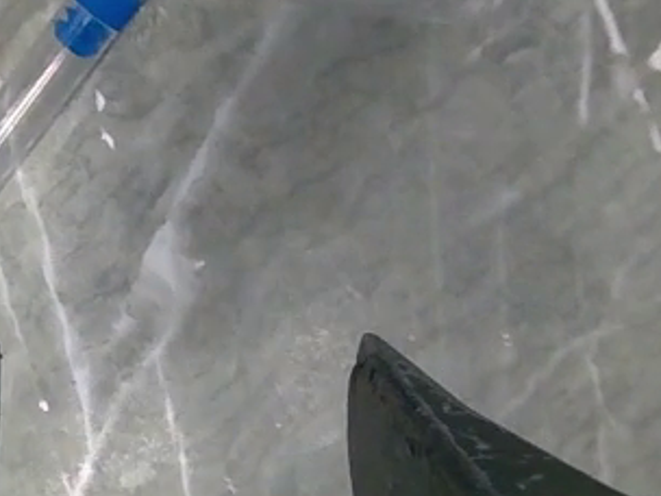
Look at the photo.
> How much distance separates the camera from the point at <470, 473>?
0.091 meters
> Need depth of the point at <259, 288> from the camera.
0.221 meters
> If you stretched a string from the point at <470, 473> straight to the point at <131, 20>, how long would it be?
0.142 meters
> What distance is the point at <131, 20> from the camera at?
0.201 meters
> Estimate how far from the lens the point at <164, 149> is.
0.209 meters
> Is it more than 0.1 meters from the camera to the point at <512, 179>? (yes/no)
yes
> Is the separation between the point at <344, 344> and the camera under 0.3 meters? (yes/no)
yes
